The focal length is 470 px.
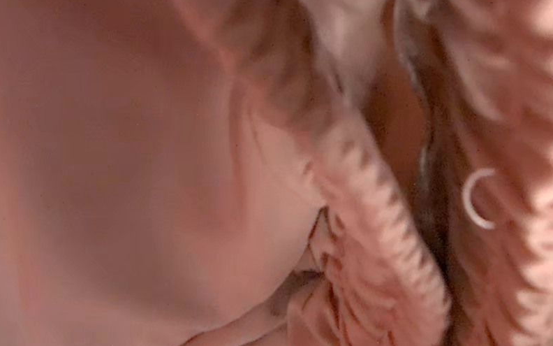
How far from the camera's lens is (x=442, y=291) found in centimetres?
8.4

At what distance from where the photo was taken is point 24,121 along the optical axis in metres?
0.11

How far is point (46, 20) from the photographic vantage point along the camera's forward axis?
101 mm

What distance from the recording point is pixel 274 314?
0.415ft

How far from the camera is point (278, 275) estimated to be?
0.12m
